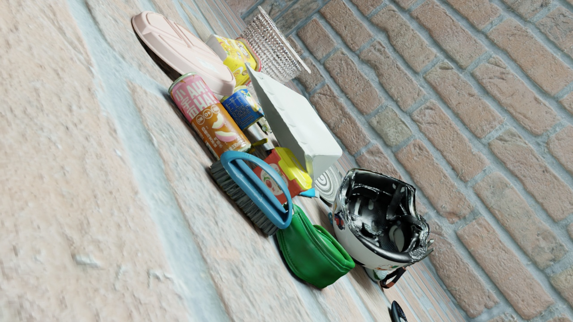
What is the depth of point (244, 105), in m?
0.886
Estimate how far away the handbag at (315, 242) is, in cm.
65.1
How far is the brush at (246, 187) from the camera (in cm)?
59.0
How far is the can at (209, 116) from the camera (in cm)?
63.9
